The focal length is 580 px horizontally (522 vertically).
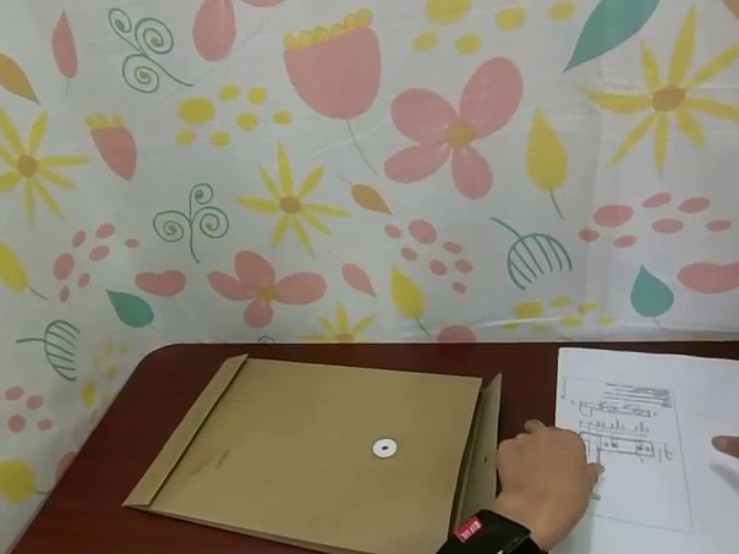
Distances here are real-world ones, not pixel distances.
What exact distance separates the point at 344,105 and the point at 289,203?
140mm

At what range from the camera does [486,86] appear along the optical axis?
1.680 ft

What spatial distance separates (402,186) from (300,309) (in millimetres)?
243

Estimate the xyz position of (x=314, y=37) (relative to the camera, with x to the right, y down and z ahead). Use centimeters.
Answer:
(-4.7, -22.4, 49.1)

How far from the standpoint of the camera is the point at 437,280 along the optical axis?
0.674 metres

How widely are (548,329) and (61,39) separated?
0.621 m

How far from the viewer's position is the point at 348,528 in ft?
1.749

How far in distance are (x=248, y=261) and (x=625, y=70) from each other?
0.447 meters

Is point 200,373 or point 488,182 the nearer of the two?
point 488,182

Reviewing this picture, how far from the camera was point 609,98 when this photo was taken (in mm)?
489

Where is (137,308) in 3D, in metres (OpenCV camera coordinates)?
(-0.314, 0.047, 0.778)

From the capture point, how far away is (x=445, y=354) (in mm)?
770

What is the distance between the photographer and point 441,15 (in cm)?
47.3

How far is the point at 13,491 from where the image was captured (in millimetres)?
566

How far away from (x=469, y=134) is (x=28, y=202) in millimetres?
456

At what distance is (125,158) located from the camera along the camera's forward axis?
619 millimetres

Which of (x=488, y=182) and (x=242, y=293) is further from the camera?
(x=242, y=293)

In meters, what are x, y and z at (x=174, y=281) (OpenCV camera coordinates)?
(-0.251, 0.007, 0.745)

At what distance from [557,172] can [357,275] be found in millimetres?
253

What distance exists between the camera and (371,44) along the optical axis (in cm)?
48.8
